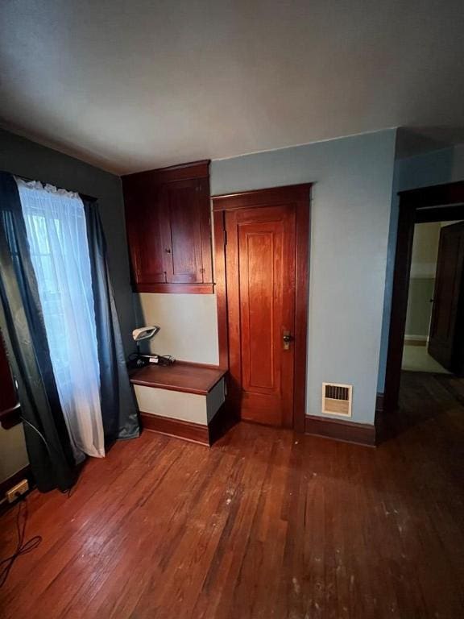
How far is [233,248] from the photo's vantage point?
2143mm

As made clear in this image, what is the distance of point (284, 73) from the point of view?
1148 mm

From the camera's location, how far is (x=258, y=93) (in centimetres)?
129

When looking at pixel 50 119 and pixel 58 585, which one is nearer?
pixel 58 585

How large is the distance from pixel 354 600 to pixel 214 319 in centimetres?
189

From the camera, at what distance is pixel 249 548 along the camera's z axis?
1.31 meters

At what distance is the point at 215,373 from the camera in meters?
2.31

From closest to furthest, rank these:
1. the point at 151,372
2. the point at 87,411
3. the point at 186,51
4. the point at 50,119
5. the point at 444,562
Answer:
the point at 186,51 → the point at 444,562 → the point at 50,119 → the point at 87,411 → the point at 151,372

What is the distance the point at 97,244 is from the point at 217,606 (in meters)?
2.35

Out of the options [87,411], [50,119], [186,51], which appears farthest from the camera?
[87,411]

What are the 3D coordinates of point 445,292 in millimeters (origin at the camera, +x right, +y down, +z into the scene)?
(3010, -233, 3426)

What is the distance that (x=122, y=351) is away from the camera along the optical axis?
7.18 feet

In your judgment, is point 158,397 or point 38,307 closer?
point 38,307

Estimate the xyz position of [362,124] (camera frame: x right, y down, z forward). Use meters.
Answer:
(0.86, -1.21, 1.59)

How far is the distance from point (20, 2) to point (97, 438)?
7.93 feet

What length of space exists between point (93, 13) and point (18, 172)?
1.26 m

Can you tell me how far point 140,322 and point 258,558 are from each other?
7.12ft

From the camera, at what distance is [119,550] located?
52.3 inches

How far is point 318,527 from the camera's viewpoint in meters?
1.41

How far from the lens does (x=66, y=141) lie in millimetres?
1739

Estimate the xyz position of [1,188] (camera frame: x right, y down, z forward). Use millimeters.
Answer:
(-1391, -731, 1462)

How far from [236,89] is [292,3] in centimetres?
46

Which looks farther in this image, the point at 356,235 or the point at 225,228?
the point at 225,228
